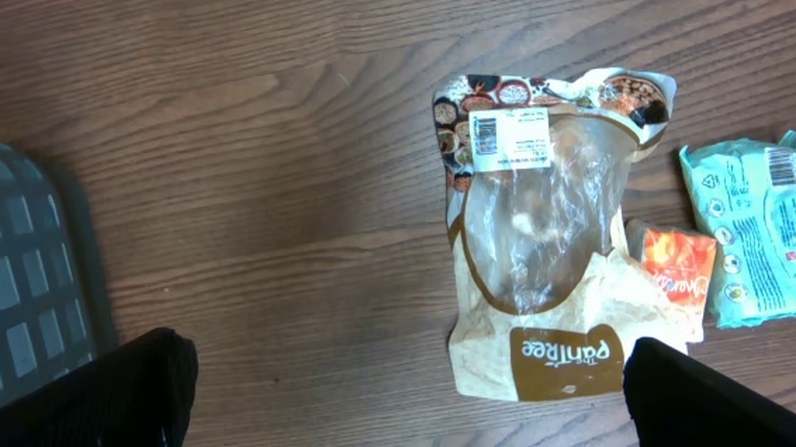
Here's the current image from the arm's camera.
Would a small rightward step of the gripper, as seen by the wrist camera, shrink its side-to-side gap to the orange packet @ column 674, row 252?
yes
Is the gripper's horizontal pixel coordinate larger or smaller than the teal packet @ column 771, row 284's, when x is measured from the right edge of the camera image?
larger
